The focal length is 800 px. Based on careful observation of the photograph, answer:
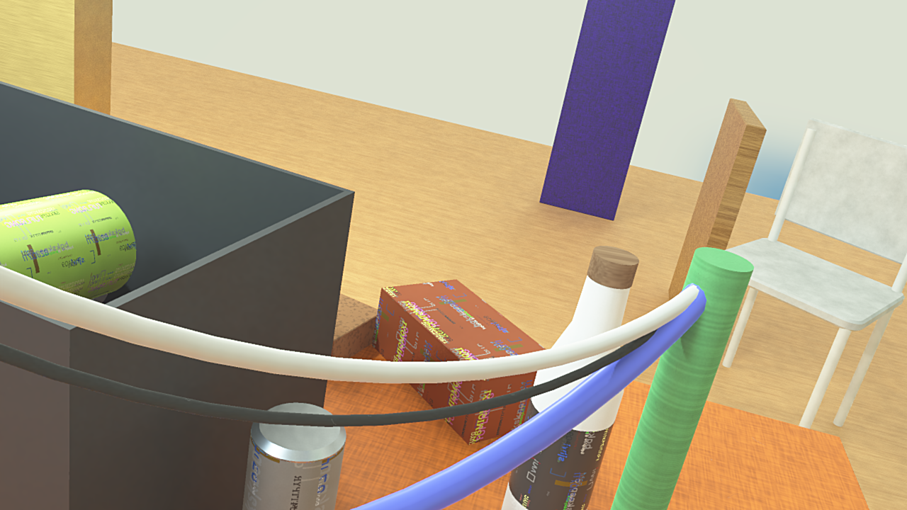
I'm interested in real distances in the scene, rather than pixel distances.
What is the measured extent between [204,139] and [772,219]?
3072 millimetres

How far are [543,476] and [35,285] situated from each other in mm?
440

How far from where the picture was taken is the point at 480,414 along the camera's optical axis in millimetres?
681

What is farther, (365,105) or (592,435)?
(365,105)

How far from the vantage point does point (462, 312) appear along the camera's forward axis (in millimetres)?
771

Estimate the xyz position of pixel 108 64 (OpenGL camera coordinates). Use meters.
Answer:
(-0.958, 0.531, -2.222)

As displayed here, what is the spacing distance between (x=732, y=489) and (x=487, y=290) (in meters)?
2.192

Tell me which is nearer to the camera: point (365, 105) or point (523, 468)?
point (523, 468)

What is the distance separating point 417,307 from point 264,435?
0.339 metres

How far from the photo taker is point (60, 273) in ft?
1.690

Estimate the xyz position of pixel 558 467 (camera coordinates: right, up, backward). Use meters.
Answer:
(0.071, -0.144, -0.544)

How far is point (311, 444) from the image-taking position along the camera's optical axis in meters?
0.436

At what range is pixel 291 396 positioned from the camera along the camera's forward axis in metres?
0.574

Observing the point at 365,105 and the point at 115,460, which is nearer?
the point at 115,460

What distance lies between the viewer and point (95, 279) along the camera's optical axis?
54.7 cm

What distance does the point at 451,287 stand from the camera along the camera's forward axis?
2.686 feet

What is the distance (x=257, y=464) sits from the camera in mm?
436
